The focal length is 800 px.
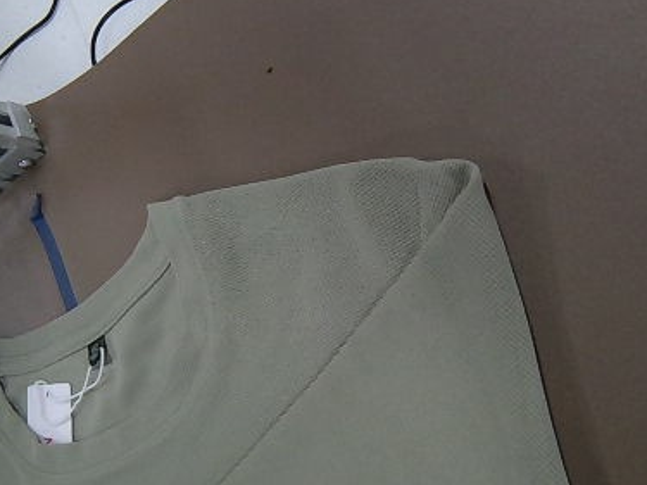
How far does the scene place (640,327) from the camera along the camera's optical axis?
0.331 metres

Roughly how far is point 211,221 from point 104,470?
16.3cm

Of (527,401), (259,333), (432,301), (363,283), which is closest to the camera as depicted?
(527,401)

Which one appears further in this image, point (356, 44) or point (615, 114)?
point (356, 44)

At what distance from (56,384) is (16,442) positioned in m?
0.052

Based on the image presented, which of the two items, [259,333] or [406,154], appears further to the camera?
[259,333]

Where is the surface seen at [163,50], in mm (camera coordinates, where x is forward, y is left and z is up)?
(474, 93, 111)

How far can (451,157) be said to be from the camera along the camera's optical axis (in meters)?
0.381

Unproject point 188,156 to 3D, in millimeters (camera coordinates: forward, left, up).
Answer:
(458, 76, 49)

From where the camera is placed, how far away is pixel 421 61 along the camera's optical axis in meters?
0.393

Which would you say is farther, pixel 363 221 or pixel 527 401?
pixel 363 221

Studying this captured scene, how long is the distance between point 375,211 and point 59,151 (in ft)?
0.739

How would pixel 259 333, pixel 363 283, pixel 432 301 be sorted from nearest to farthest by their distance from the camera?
pixel 432 301 → pixel 363 283 → pixel 259 333

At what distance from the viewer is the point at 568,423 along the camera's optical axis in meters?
0.341

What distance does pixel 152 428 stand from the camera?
1.485 ft

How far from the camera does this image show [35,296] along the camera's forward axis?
20.09 inches

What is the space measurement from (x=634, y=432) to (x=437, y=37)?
203 millimetres

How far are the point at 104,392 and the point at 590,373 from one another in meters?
0.282

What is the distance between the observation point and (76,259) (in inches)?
19.47

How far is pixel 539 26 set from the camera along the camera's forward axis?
0.365 metres

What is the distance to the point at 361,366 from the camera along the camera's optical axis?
38.8cm

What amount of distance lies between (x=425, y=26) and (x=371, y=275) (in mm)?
123

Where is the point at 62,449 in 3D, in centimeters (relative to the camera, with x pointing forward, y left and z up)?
(48.6, 16.0, -12.7)
